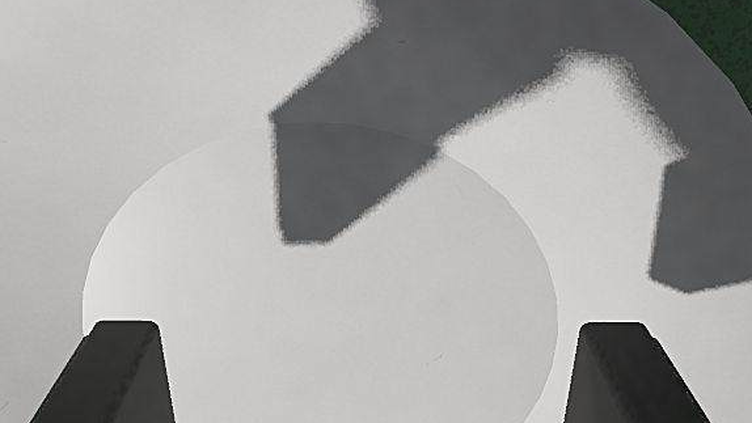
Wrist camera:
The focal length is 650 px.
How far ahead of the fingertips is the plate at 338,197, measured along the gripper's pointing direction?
34mm

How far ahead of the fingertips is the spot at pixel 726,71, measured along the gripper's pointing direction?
40mm

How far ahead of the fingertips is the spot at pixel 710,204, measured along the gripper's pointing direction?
22mm

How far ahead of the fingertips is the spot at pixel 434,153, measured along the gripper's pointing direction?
35mm

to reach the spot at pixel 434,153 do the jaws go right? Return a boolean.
true

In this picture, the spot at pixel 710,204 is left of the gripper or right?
right

